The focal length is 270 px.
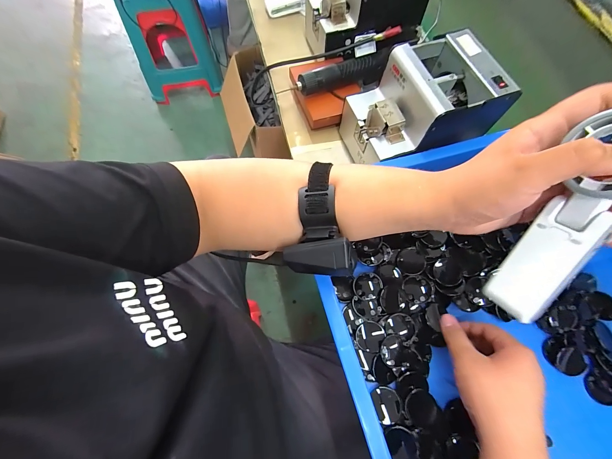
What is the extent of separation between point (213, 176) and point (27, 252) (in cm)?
16.0

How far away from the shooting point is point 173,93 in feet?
4.842

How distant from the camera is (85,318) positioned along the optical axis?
0.616ft

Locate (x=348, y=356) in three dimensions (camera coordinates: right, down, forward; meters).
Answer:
(0.048, 0.143, 0.309)

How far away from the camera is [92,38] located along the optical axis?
62.62 inches

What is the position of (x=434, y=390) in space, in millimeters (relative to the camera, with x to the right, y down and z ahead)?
(157, 198, 337)

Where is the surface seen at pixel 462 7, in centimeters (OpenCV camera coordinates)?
(43.8, -62.2, 77.1)

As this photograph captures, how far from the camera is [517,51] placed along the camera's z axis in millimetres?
768

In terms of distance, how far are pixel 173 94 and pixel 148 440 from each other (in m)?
1.676

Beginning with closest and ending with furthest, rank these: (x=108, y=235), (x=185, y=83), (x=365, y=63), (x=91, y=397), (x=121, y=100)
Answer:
1. (x=91, y=397)
2. (x=108, y=235)
3. (x=365, y=63)
4. (x=185, y=83)
5. (x=121, y=100)

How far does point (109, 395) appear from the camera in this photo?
0.534 ft

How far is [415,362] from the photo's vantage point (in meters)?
0.339

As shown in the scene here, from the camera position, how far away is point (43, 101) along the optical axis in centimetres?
150.4

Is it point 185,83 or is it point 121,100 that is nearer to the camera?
point 185,83

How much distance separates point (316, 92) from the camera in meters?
0.462

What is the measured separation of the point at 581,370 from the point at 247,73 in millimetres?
1208

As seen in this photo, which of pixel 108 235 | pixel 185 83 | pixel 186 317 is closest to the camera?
pixel 108 235

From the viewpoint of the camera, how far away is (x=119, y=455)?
0.156 m

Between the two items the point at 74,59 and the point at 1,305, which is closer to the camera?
the point at 1,305

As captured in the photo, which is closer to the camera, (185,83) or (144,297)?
(144,297)

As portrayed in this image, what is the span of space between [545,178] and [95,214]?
13.35 inches

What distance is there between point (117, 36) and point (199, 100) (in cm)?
72.4

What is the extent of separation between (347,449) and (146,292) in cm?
37.3
